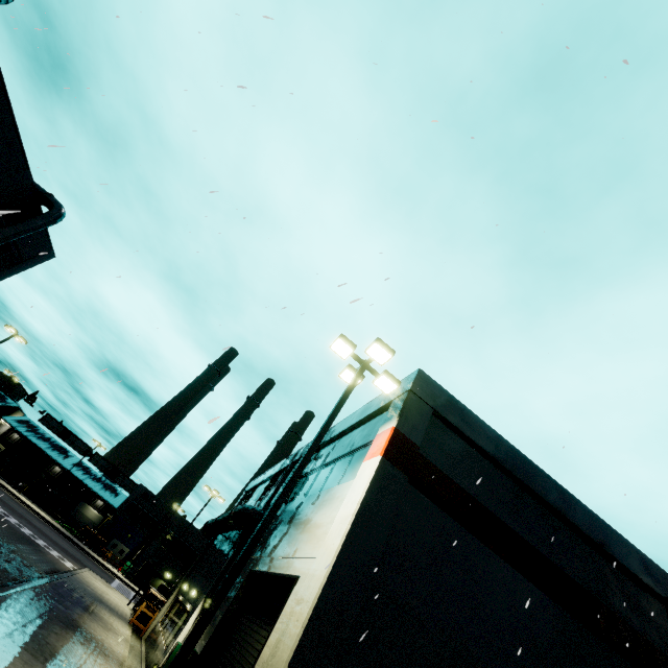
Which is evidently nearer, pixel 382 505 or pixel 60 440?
pixel 382 505

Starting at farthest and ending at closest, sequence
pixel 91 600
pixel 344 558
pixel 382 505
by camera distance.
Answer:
1. pixel 91 600
2. pixel 382 505
3. pixel 344 558

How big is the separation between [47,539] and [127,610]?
12198 millimetres

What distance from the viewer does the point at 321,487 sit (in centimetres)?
1227

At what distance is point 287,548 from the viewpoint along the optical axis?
10555 mm

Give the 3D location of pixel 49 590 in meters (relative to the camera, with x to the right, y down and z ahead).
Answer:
(-12.97, 11.69, 15.23)

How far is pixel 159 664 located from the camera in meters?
13.0

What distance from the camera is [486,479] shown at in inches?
406

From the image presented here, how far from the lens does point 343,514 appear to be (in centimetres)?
824

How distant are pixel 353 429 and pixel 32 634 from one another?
11.6 m

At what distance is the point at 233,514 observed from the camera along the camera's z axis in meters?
16.6

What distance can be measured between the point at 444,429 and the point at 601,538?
6.31 metres

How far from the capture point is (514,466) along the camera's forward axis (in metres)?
10.7

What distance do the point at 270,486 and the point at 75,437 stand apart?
214 ft

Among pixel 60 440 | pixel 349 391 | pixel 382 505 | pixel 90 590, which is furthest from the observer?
pixel 60 440

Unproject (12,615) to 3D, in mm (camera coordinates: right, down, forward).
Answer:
(-9776, 8540, 10141)

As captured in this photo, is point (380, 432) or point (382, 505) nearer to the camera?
point (382, 505)

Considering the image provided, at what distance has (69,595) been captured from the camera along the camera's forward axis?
55.3 feet

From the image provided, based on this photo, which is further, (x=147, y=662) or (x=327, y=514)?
(x=147, y=662)

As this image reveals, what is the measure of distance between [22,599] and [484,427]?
1729 cm

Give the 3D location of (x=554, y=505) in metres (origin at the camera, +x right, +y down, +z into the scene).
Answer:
(7.03, 5.47, 10.63)

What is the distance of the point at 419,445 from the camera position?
959cm

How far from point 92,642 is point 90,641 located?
0.12m
